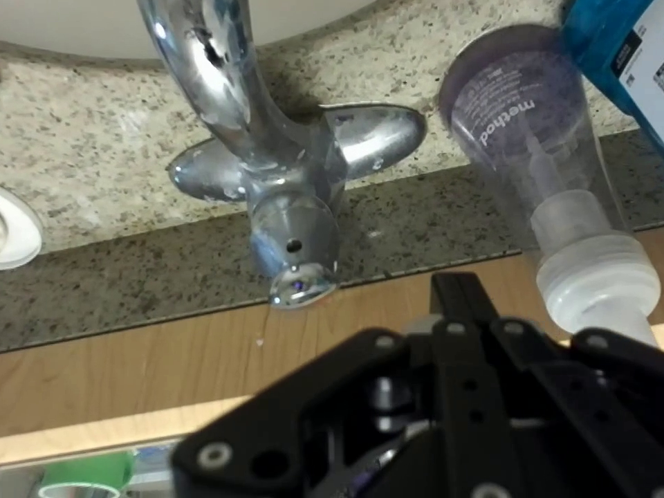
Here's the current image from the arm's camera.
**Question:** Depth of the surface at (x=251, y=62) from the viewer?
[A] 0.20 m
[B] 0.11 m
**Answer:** A

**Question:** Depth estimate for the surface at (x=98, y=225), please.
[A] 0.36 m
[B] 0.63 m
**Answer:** A

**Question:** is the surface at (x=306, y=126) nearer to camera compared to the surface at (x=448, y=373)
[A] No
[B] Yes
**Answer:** A

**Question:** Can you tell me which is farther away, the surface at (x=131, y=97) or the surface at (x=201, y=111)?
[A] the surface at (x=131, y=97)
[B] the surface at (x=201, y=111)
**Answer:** A

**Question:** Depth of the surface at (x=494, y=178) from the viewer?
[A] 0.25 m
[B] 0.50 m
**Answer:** A

